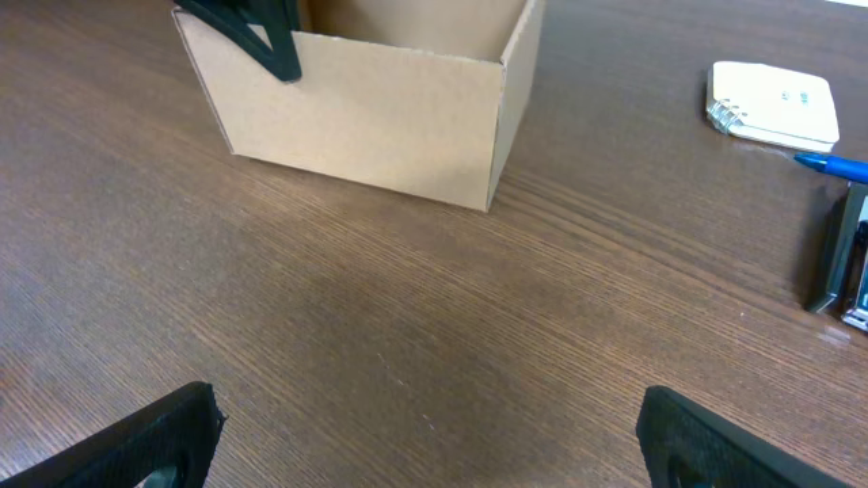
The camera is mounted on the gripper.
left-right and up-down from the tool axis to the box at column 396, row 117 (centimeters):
left 2.0, up 3.3
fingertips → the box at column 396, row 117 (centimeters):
18.5
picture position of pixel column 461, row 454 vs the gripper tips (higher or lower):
lower
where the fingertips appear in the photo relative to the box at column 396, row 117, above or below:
below
